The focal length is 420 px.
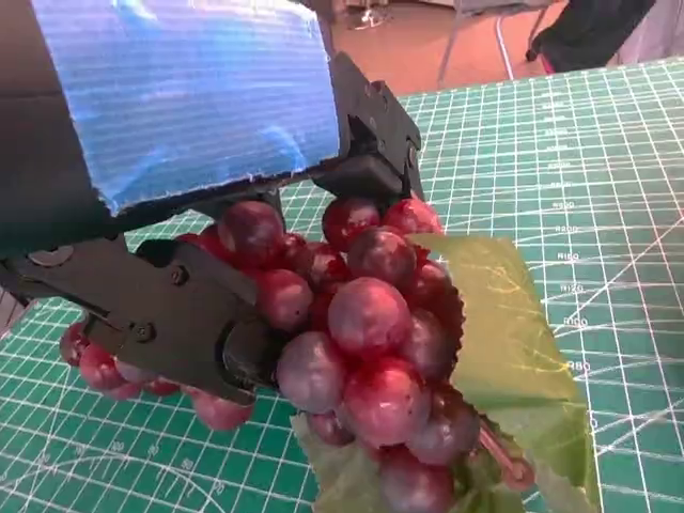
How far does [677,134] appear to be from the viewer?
18.2 centimetres

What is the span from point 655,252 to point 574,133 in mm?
87

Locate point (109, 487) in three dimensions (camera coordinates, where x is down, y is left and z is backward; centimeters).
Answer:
(7.0, 7.1, -12.7)

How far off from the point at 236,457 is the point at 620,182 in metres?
0.176

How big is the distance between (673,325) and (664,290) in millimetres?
14

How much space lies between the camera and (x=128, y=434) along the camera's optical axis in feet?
0.461

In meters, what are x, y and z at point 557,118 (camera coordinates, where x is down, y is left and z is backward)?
(-0.074, -0.113, -0.217)

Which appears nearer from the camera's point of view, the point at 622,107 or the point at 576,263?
the point at 576,263

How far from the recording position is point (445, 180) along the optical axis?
7.94 inches

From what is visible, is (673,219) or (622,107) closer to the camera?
(673,219)

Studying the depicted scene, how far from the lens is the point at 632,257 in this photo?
5.52 inches

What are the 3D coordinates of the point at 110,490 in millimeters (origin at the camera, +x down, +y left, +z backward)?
(70, 70, -127)

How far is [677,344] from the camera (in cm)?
11.5

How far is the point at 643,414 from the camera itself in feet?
0.344

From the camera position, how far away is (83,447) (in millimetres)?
141

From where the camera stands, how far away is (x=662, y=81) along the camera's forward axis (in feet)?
0.711

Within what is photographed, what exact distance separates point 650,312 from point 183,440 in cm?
14.9

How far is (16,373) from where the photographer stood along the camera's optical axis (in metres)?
0.178

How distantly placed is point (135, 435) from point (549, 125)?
22.9 centimetres

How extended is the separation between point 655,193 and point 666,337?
6.9cm
